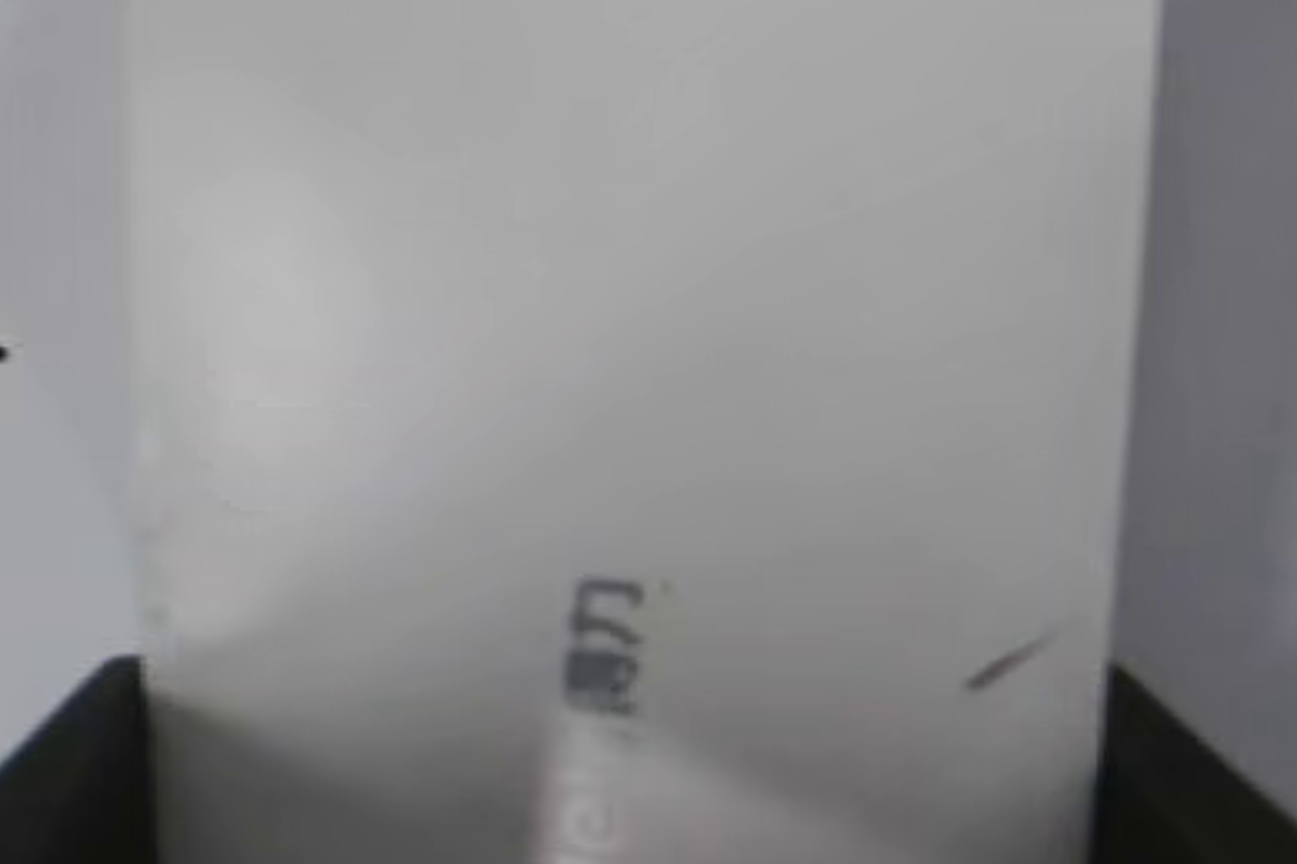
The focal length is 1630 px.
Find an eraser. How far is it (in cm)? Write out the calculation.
Location: (645, 338)
Edge pixels: (140, 469), (1120, 471)
Span in pixels = √((1120 - 140)² + (471 - 469)²) = 980 px
Actual span ≈ 5.8 cm
Depth = focal length × actual span / span in pixels = 1630 × 5.8 / 980 = 9.6 cm
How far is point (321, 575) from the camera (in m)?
0.098
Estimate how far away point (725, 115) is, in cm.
9.0
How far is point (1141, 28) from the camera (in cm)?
8.9
